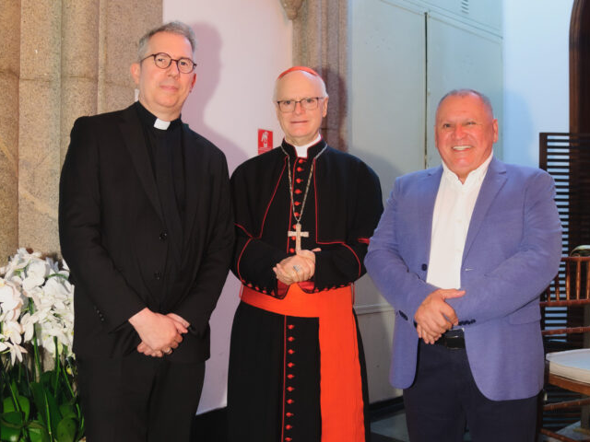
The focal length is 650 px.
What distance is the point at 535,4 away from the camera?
18.5 feet

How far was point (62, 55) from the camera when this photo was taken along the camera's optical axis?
2782 mm

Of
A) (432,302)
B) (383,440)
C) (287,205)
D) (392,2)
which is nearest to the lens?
(432,302)

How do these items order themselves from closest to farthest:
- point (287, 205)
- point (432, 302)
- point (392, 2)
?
point (432, 302) < point (287, 205) < point (392, 2)

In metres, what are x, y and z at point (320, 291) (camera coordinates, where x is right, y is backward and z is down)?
(0.09, -2.39, 0.26)

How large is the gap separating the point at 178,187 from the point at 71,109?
952 millimetres

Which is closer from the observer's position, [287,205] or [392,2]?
[287,205]

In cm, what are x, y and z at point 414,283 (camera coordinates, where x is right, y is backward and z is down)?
(38, -206, 20)

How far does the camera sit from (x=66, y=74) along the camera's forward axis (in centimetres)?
276

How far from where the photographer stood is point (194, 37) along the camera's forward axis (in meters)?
2.17

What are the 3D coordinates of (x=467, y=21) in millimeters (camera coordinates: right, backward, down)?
(1438, -5400, -1661)

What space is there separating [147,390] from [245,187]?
3.13ft

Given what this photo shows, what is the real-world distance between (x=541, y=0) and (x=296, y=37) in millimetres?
2682

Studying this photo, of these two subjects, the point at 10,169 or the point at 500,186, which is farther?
the point at 10,169

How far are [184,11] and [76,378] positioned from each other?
2.06 meters

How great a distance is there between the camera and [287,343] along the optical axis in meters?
2.39

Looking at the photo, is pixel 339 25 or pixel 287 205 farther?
pixel 339 25

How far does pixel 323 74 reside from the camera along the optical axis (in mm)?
4173

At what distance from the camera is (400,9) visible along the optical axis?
4.81m

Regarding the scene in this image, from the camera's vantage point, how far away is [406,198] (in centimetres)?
226

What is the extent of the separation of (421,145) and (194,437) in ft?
9.13

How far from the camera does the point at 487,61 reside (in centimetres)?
557

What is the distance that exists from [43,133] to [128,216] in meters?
1.02
